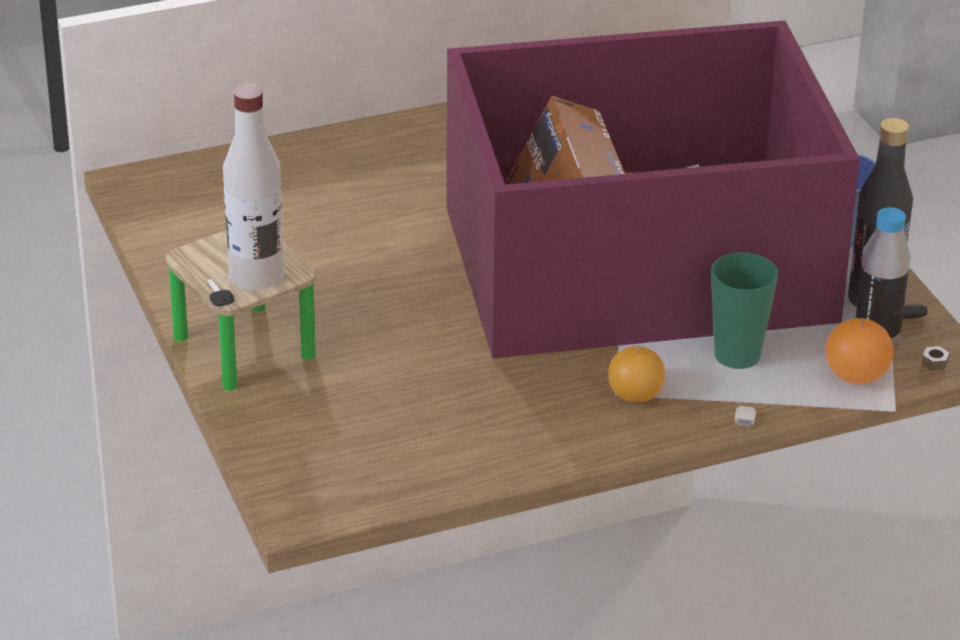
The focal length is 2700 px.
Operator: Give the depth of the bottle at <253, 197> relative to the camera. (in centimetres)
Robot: 282 centimetres
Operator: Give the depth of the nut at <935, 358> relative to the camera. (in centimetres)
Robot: 297 centimetres
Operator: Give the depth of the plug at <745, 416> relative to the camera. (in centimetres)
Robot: 289 centimetres
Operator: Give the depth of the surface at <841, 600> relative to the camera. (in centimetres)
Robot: 383 centimetres
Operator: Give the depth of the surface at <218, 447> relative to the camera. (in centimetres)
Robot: 285 centimetres
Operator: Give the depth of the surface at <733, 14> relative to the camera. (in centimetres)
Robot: 501 centimetres
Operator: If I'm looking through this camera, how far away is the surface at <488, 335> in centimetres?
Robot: 299 centimetres
